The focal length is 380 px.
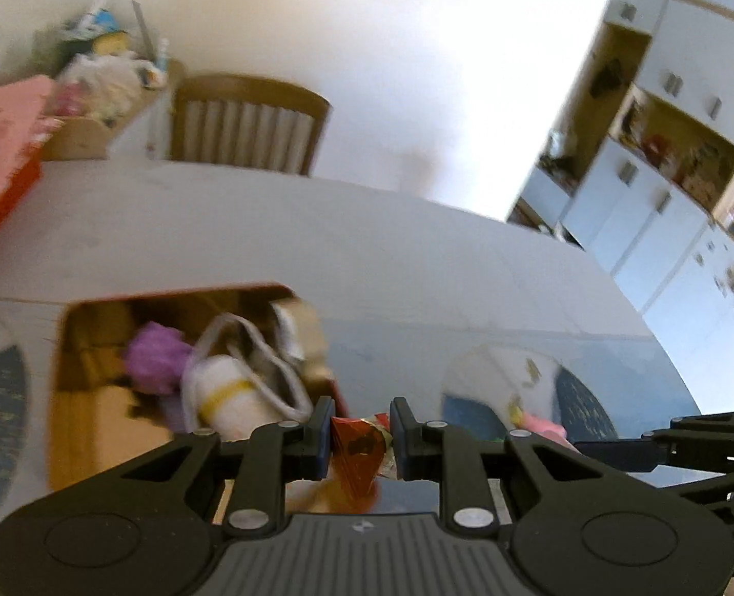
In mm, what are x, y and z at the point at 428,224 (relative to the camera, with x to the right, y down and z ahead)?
(96, -116, 591)

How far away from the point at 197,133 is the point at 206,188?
66.3cm

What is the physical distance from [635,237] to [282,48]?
2.270 meters

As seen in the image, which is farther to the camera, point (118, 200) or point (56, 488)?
point (118, 200)

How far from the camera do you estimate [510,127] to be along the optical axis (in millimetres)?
1262

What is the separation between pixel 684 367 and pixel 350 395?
2.286 m

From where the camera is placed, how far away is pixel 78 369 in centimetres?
22.9

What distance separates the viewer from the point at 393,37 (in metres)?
0.973

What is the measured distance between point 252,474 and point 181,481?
0.016 meters

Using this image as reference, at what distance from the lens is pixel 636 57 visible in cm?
204.1

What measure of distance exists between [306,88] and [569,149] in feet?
8.909

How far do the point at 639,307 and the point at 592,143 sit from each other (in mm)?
1492

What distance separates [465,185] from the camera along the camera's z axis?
141.1 cm

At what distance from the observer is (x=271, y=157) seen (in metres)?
1.102

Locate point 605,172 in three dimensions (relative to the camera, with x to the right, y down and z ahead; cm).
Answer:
(168.5, -90.4, 223.2)

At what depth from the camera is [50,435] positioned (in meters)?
0.149

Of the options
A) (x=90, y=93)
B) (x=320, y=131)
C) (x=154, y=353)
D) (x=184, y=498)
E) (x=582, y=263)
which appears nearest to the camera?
(x=184, y=498)

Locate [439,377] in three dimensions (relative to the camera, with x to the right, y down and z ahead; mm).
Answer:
(71, 77, 363)

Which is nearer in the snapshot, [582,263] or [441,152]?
[582,263]

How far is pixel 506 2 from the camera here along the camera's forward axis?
0.909 m

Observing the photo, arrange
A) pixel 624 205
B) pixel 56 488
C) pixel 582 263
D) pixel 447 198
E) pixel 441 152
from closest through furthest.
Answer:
pixel 56 488 < pixel 582 263 < pixel 441 152 < pixel 447 198 < pixel 624 205

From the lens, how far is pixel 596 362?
1.529 ft

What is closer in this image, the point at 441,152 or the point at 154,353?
the point at 154,353
